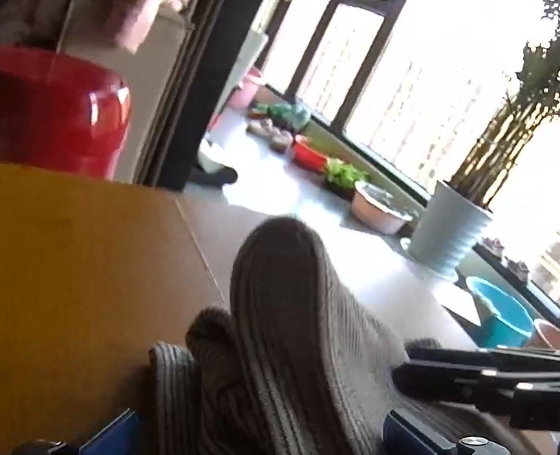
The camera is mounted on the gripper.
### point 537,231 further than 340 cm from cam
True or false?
False

